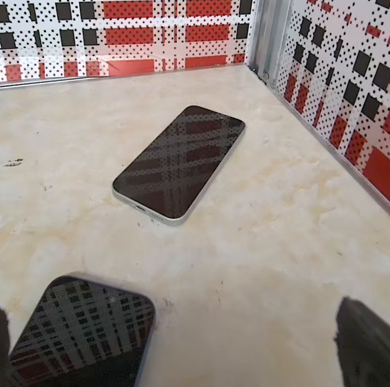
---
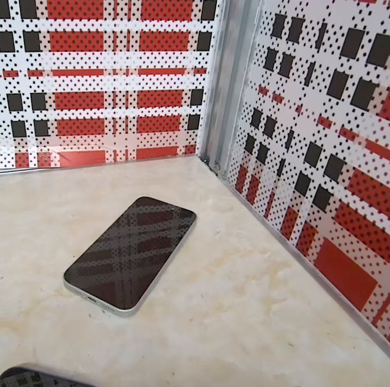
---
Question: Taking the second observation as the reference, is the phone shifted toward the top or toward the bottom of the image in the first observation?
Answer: Toward the top

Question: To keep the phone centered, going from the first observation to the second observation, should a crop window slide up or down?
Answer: Down

